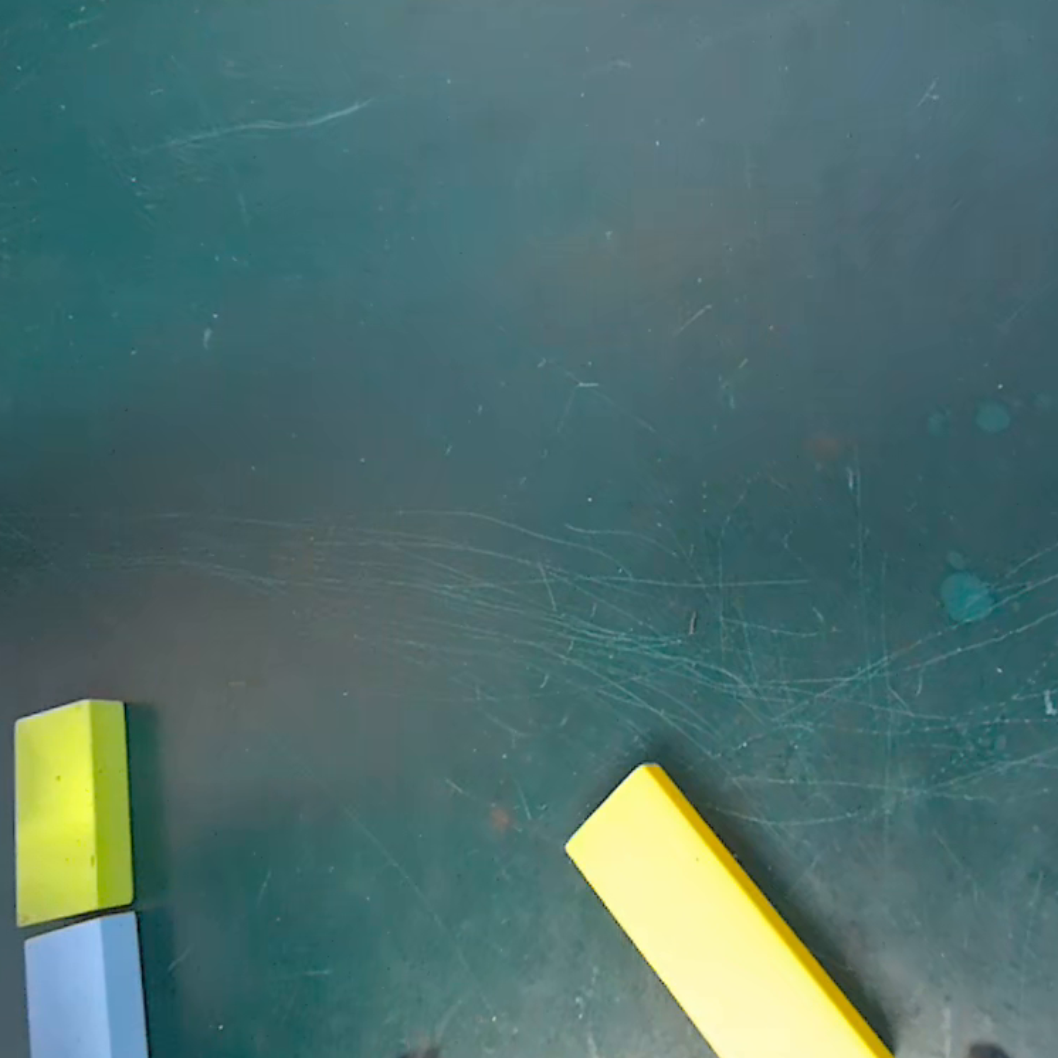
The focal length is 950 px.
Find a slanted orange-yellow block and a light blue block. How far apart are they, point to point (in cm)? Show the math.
Slanted orange-yellow block: pixel (766, 1006), depth ≈ 23.3 cm
Light blue block: pixel (85, 989), depth ≈ 28.3 cm
Gap across the image ≈ 19.8 cm
Depth gap = 28.3 - 23.3 = 5.0 cm
Distance = sqrt(gap across the image^2 + depth gap^2) = sqrt(19.8^2 + 5.0^2) = 20.4 cm
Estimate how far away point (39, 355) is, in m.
0.351
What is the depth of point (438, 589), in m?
0.291
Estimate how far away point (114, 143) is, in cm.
36.1
